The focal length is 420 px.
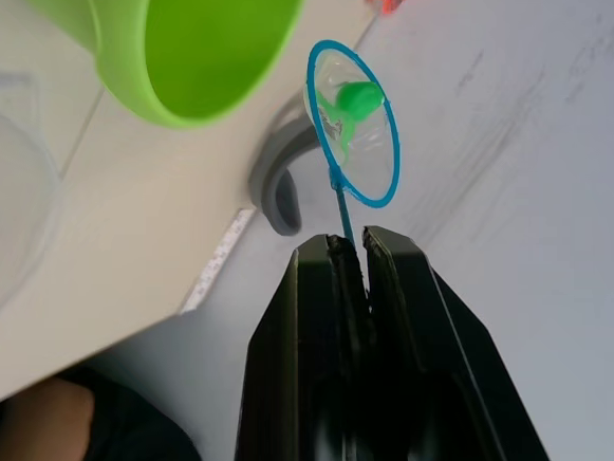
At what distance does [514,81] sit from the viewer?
0.562 meters

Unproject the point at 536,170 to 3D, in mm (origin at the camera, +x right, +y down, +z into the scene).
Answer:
(316, -82, 561)

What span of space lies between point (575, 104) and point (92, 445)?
36.83 inches

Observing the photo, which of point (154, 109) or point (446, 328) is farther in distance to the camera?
point (154, 109)

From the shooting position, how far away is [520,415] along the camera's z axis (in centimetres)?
5.6

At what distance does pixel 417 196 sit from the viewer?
62.1cm

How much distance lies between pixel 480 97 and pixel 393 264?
23.29 inches

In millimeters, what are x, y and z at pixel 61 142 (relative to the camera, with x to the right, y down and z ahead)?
(-167, -60, 284)

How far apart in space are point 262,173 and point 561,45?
43.1 cm

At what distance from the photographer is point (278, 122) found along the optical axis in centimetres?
57.3

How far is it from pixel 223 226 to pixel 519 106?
0.463 metres

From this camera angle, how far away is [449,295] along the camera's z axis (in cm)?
6.7

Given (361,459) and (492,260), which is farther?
(492,260)

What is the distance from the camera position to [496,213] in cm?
58.6

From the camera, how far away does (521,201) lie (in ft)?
1.876

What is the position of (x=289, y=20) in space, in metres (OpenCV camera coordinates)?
(-0.009, -0.106, 0.208)

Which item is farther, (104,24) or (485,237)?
(485,237)

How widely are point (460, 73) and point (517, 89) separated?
80mm

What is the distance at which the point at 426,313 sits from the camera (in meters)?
0.063

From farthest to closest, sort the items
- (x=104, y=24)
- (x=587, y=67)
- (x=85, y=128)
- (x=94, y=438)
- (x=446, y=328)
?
(x=94, y=438), (x=587, y=67), (x=85, y=128), (x=104, y=24), (x=446, y=328)

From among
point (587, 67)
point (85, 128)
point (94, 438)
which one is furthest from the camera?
point (94, 438)

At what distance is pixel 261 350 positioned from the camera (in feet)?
0.211
